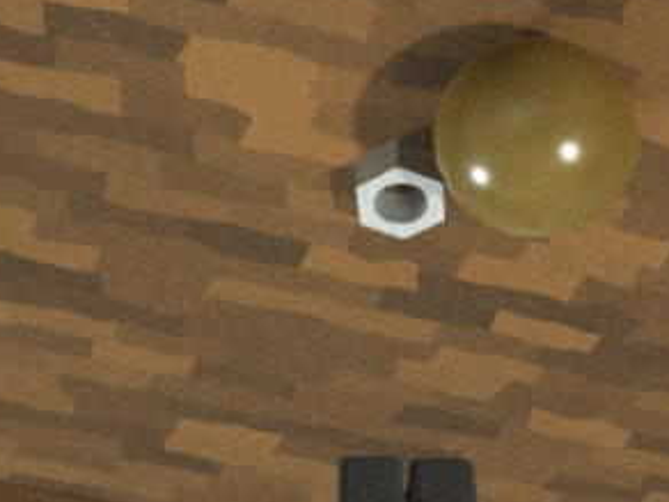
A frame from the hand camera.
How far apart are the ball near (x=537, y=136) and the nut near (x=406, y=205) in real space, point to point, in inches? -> 4.0 inches
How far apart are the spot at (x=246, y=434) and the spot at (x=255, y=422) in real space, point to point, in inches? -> 0.4 inches
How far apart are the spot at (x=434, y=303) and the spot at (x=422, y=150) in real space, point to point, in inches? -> 3.5 inches
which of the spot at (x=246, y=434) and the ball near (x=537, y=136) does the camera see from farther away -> the spot at (x=246, y=434)
